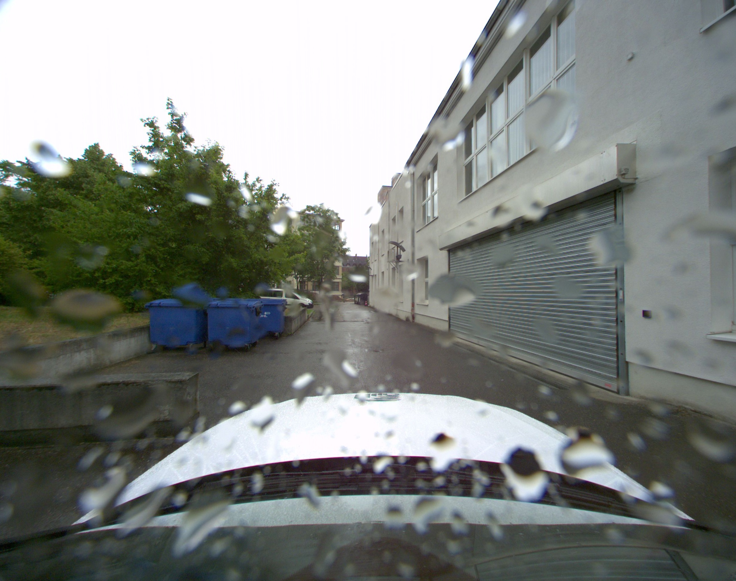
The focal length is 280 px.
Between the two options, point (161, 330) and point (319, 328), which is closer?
point (161, 330)

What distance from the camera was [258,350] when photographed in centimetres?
732

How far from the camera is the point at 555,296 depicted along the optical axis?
5.58m

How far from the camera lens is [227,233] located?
11.5 m

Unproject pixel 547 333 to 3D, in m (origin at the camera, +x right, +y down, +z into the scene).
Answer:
(3.65, 0.92, 5.75)

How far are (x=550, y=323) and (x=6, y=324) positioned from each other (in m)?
13.2

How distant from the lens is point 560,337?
17.8 ft

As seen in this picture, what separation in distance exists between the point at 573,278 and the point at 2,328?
502 inches

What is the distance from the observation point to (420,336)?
10.0 meters

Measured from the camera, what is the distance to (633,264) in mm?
4112

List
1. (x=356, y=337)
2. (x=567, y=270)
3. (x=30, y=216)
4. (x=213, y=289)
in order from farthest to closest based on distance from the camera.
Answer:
(x=30, y=216) > (x=213, y=289) > (x=356, y=337) > (x=567, y=270)

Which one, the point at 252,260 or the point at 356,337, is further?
the point at 252,260

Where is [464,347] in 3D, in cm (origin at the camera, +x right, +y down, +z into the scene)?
(311, 200, 941)

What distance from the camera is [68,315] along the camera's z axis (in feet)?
30.4

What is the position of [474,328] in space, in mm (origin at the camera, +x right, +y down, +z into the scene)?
(3183, 1240, 8700)

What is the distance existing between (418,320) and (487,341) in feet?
21.3

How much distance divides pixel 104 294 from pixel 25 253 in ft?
15.5

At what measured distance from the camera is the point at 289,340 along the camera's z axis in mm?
9000

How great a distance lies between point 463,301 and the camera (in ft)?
31.3

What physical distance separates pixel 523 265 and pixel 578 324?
74.2 inches

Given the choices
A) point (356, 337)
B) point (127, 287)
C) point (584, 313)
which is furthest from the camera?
point (127, 287)

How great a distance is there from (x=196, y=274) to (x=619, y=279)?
13596 millimetres

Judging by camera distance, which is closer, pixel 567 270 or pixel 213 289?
pixel 567 270
